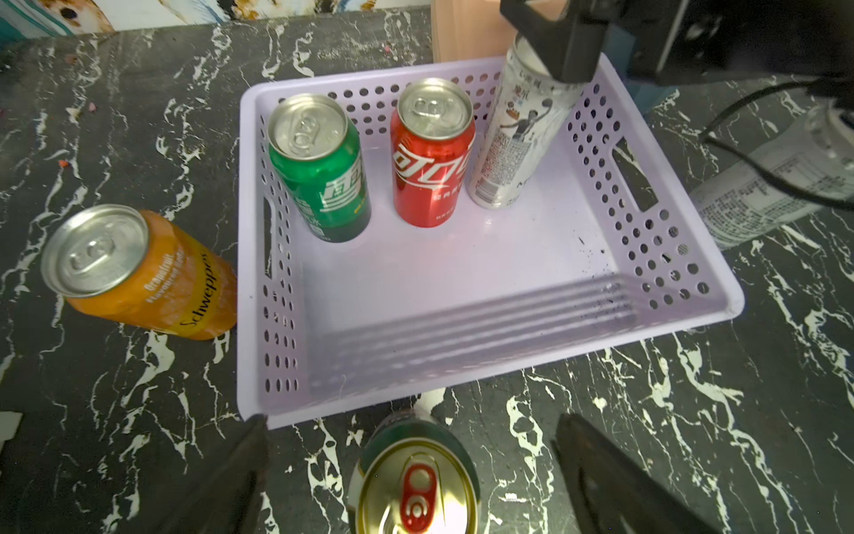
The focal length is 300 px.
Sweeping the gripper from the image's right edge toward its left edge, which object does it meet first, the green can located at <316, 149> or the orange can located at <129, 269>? the green can
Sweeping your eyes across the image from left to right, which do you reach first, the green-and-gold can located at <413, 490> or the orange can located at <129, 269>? the orange can
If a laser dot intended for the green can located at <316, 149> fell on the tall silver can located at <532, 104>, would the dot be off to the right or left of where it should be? right
